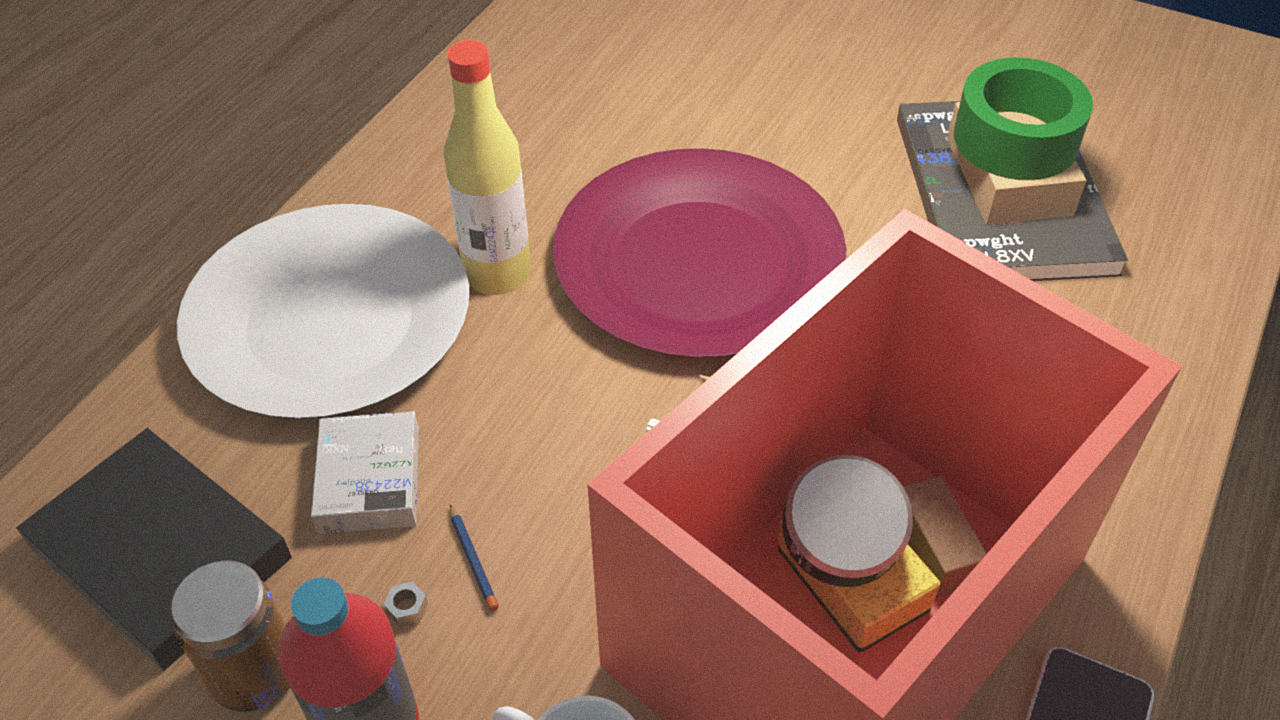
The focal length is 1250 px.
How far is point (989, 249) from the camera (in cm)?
108.7
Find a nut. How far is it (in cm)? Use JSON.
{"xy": [403, 594], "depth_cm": 88.8}
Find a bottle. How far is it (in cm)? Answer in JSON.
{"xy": [343, 657], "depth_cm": 71.9}
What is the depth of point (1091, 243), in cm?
109.0
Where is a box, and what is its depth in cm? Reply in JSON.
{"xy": [942, 534], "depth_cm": 87.9}
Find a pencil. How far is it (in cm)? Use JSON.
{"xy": [474, 561], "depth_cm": 90.4}
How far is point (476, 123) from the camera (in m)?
0.957
